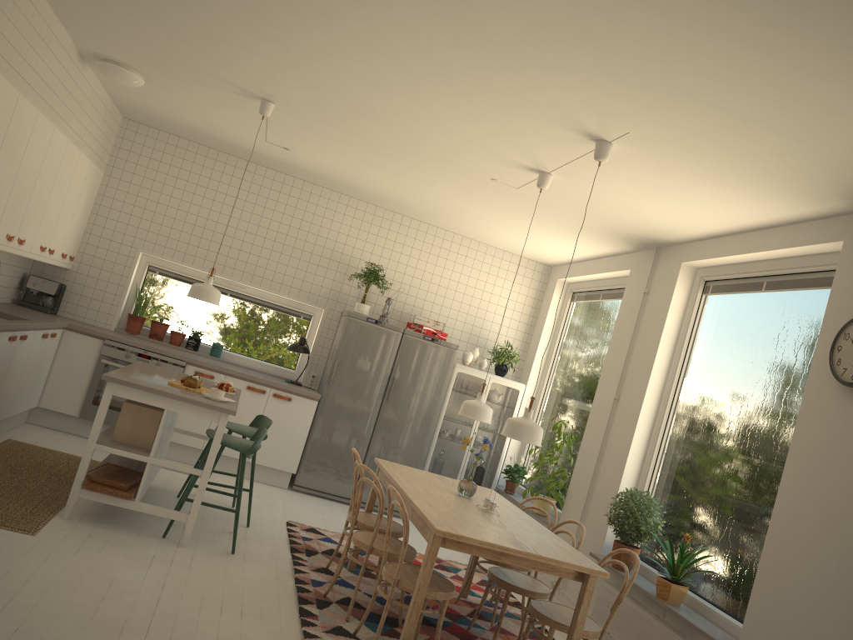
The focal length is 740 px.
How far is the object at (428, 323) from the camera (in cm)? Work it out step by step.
Opposite edges: (411, 321), (444, 329)
Actual span ≈ 33.4 cm
Span in pixels = √((444 - 411)² + (329 - 321)²) = 34 px
Depth = focal length · actual span / span in pixels = 740 · 33.4 / 34 = 726.9 cm
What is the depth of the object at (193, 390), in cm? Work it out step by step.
Opposite edges: (167, 382), (209, 392)
Actual span ≈ 28.6 cm
Span in pixels = √((209 - 167)² + (392 - 382)²) = 43 px
Depth = focal length · actual span / span in pixels = 740 · 28.6 / 43 = 492.2 cm
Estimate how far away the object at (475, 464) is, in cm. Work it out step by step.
Opposite edges: (486, 437), (465, 497)
Actual span ≈ 39.1 cm
Span in pixels = √((486 - 465)² + (497 - 437)²) = 64 px
Depth = focal length · actual span / span in pixels = 740 · 39.1 / 64 = 452.1 cm
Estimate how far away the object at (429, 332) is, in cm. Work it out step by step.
Opposite edges: (406, 325), (446, 339)
Actual span ≈ 42.4 cm
Span in pixels = √((446 - 406)² + (339 - 325)²) = 42 px
Depth = focal length · actual span / span in pixels = 740 · 42.4 / 42 = 747.0 cm
